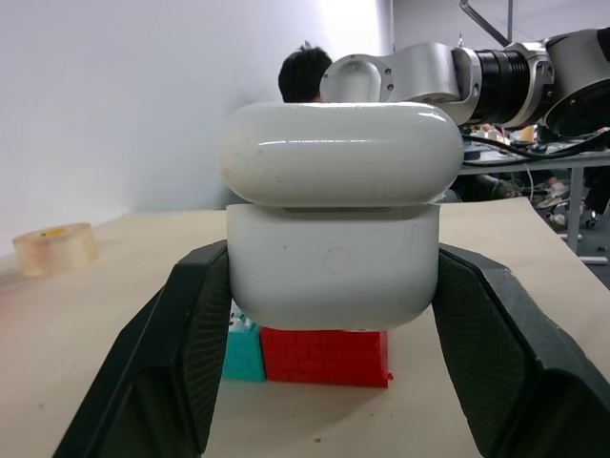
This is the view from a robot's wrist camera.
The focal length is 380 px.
Work out how far point column 198, row 437 is from point column 274, row 180. (in cm) Answer in a sentence. -> Point column 198, row 437 and point column 274, row 180 are 5.0 cm apart.
Give me the depth of point column 198, row 437. (in cm) Answer in a sentence. -> Measured from the camera, point column 198, row 437 is 6.8 cm away.
I'm wondering how far point column 395, row 95 is from point column 290, row 250. (in cm) Answer in a sentence. -> distance from point column 290, row 250 to point column 395, row 95 is roughly 24.6 cm
Compute the depth of point column 395, row 95 in camera coordinates. (in cm) Answer in a sentence. -> The depth of point column 395, row 95 is 29.1 cm.
Given point column 375, row 164 and point column 491, row 93, return the one farther from the camera. Answer in a sentence. -> Comparing point column 491, row 93 and point column 375, row 164, the more distant object is point column 491, row 93.
